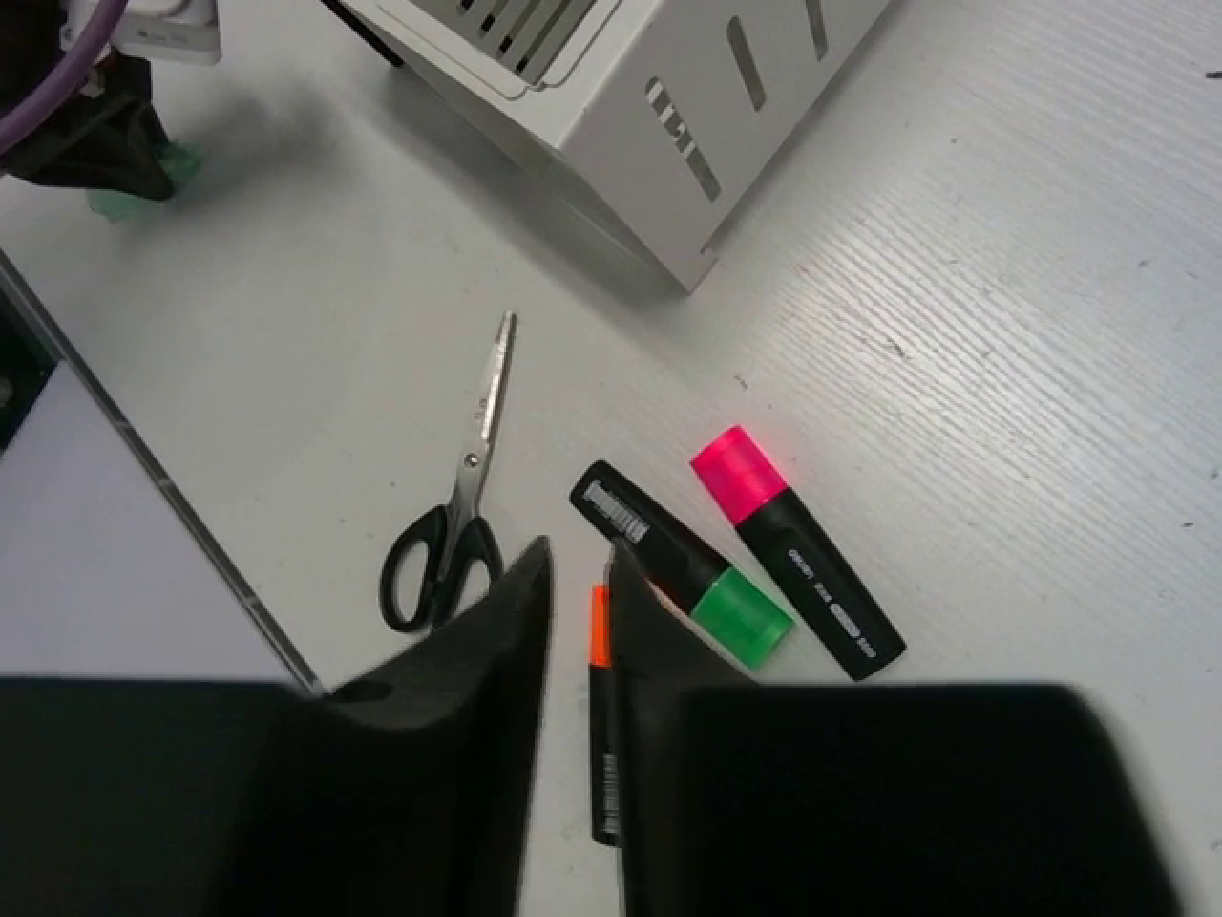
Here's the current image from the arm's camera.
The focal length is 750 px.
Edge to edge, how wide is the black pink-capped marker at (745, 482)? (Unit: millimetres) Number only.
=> 25
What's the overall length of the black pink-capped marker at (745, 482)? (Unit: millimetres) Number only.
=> 105
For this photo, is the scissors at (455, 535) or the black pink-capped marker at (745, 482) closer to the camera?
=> black pink-capped marker
